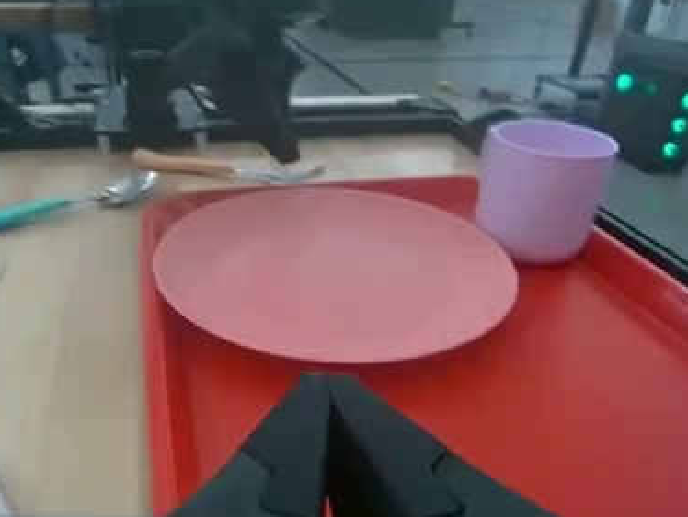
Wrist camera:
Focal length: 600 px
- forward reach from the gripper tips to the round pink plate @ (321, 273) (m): 0.31
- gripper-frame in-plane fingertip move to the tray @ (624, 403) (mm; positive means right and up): (182, -106)
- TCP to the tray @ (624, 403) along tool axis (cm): 19
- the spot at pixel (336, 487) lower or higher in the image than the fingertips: lower
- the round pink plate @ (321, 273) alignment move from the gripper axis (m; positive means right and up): (0.03, -0.07)
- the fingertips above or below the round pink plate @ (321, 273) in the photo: below
